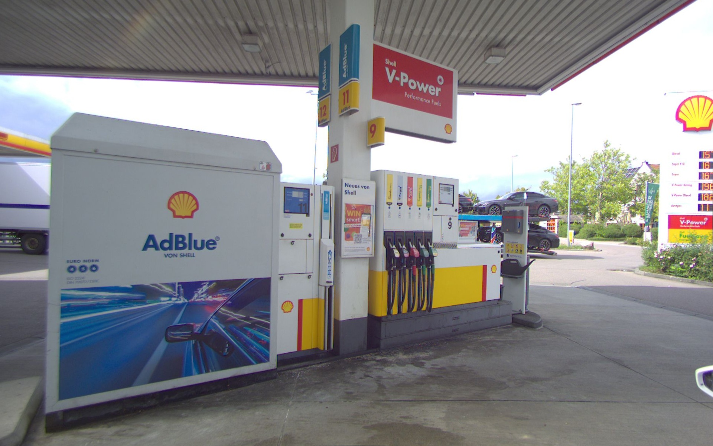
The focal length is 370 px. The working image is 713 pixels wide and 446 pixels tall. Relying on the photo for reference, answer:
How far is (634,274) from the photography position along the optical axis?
12970 millimetres

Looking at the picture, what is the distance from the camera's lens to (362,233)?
429 centimetres

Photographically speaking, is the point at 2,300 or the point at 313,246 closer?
the point at 313,246

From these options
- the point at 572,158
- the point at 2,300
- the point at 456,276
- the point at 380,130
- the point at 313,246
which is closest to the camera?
the point at 313,246

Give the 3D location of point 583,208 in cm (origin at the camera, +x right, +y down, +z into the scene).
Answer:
(4387, -324, 7148)

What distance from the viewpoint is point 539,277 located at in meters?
11.6

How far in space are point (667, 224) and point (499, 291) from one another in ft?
43.6

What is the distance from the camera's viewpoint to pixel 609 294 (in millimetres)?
9078

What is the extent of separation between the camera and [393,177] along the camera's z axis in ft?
14.8

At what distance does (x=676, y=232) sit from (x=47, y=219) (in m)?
19.4

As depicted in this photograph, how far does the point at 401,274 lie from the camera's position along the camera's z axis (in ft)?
14.9

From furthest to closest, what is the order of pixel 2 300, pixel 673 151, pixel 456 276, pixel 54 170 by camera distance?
pixel 673 151 → pixel 2 300 → pixel 456 276 → pixel 54 170

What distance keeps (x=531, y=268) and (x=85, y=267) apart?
14.4 m

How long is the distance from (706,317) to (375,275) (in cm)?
680

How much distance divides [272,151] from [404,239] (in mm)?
1946

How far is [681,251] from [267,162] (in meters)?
15.0

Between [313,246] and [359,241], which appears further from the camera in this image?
[359,241]

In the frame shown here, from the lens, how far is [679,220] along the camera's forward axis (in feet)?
48.6

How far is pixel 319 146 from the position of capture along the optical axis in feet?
13.1

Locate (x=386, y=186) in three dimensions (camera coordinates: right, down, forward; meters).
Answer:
(0.33, -0.46, 4.47)

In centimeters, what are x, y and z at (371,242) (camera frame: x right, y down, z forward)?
(15, 20, 447)

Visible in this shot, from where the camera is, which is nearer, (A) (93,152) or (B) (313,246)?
(A) (93,152)

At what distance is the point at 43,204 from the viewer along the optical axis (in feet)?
8.68
